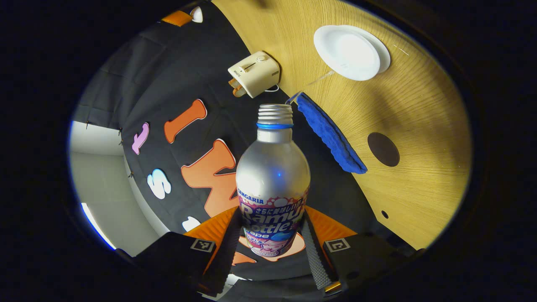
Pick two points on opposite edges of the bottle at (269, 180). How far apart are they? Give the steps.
Real size ≈ 5.5 cm
Edges: (236, 180), (310, 180)
Size in the image = 310 − 236 = 74 px
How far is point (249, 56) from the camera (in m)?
0.347
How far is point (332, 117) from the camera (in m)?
0.354
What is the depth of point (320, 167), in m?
0.486
